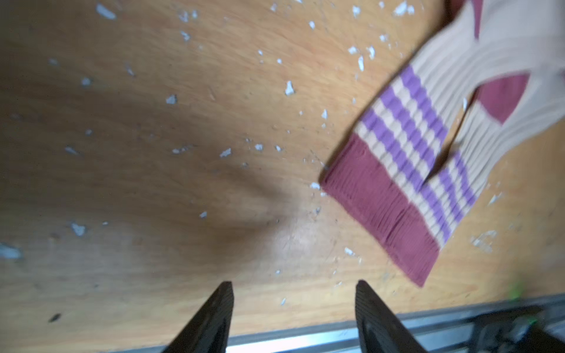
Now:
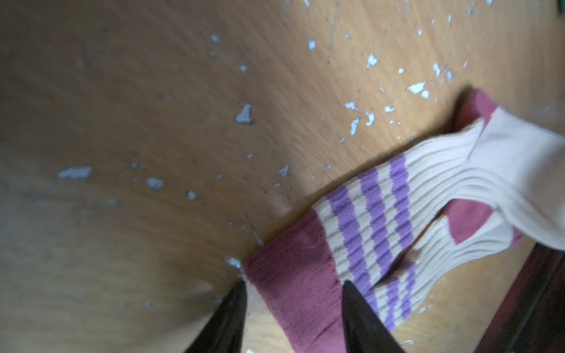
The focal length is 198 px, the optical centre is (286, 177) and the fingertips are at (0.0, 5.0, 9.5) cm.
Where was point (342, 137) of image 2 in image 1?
[355, 75]
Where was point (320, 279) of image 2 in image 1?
[378, 183]
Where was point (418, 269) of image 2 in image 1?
[465, 155]
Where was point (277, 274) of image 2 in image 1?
[344, 181]
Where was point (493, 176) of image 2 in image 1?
[512, 41]
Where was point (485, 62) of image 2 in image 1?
out of view
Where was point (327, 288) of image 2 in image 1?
[386, 188]
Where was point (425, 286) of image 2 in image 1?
[482, 172]
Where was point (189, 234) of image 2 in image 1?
[284, 173]
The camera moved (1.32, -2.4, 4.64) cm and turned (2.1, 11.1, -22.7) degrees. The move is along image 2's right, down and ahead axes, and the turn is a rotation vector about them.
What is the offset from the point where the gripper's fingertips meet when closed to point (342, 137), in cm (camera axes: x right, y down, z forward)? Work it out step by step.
Same point in image 1: (355, 75)
Lens distortion: small, but non-square pixels can throw off triangulation
Estimated depth ≈ 9.9 cm
Right of the camera = (x - centre x) × depth / focal length = (342 - 286) × 9.9 / 198 = 2.8 cm
Down from the camera = (y - centre y) × depth / focal length = (137 - 177) × 9.9 / 198 = -2.0 cm
From the fingertips = (right, down, depth) - fingertips = (2.8, -2.0, 9.9) - (0.0, 5.0, 9.5) = (2.8, -7.0, 0.4) cm
Between the fingers? no
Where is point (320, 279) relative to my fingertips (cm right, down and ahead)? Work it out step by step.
Same point in image 1: (378, 183)
Lens distortion: small, but non-square pixels can throw off triangulation
Estimated depth ≈ 11.1 cm
Right of the camera ≈ 1.9 cm
Down from the camera ≈ 5.4 cm
From the fingertips = (right, down, depth) - fingertips = (1.9, 5.4, 11.1) - (0.0, 5.0, 9.5) = (1.9, 0.4, 1.6) cm
Between the fingers? maybe
